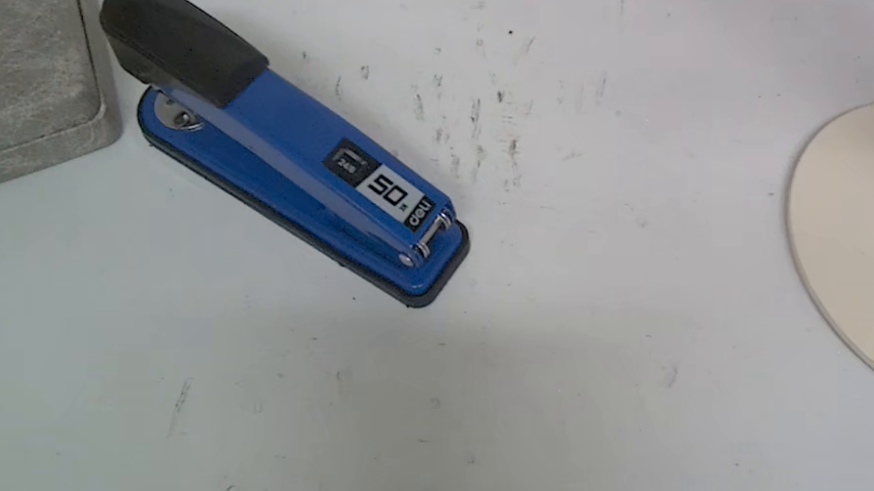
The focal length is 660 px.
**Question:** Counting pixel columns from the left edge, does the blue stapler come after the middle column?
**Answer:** No

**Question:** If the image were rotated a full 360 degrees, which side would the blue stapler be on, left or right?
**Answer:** Left

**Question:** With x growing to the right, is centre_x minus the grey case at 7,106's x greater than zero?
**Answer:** Yes

